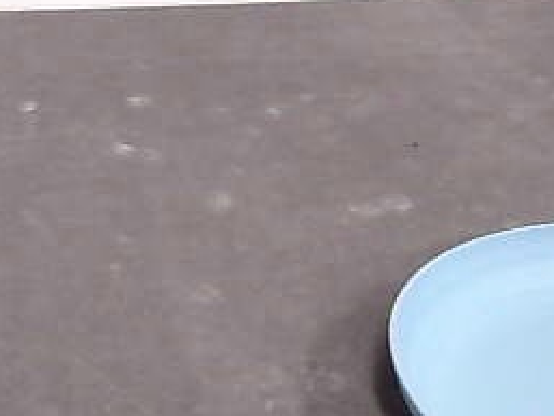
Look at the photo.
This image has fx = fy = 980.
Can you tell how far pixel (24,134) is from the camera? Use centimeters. about 53.7 cm
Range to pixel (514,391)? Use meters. about 0.343 m
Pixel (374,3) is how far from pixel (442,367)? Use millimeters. about 496 mm
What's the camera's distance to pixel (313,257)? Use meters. about 0.433 m
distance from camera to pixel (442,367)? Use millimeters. about 347 mm
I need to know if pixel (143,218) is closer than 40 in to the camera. yes
